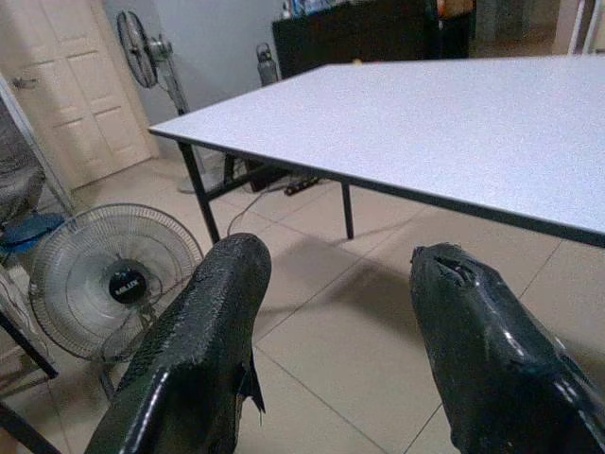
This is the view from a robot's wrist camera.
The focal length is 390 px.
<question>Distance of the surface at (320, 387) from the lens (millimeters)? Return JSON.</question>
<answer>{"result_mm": 977}</answer>
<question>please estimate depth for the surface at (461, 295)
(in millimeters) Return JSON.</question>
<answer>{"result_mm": 73}</answer>
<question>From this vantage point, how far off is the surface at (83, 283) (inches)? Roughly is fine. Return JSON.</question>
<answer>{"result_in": 38}</answer>
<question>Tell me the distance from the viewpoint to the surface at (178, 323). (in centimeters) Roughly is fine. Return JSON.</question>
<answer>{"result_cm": 7}</answer>
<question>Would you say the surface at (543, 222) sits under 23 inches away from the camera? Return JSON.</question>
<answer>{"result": true}</answer>
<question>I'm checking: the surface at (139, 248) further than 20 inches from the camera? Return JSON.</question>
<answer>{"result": true}</answer>
